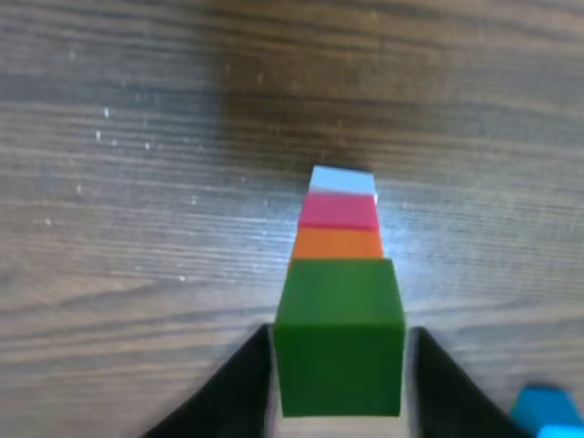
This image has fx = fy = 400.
Prompt: Reading the scene left to right like a line of text, which comes first, the green cube near 340,331 or the blue cube near 549,411? Return JSON.
Response: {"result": "the green cube"}

Prompt: Reading the image from right to left, which do you come to first, the blue cube near 549,411 or the orange cube near 337,242? Return JSON.
Response: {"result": "the blue cube"}

Prompt: A robot ignoring depth compares the image sizes of the blue cube near 549,411 and the orange cube near 337,242. Would it overestimate or underestimate the true size of the orange cube near 337,242 relative to the blue cube near 549,411? Return JSON.
Response: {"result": "overestimate"}

